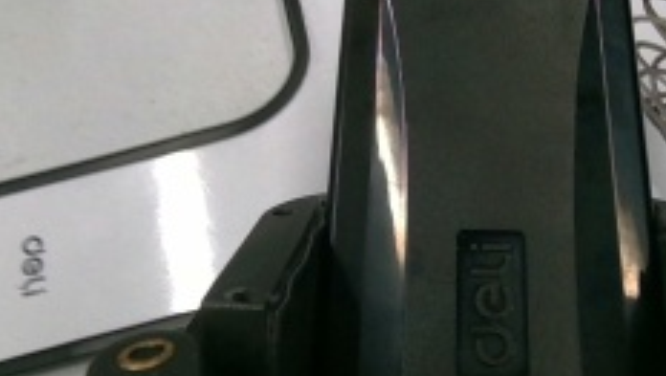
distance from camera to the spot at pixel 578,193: 7.9 cm
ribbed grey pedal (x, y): No ribbed grey pedal visible
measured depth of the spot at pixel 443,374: 7.4 cm
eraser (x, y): 486,208
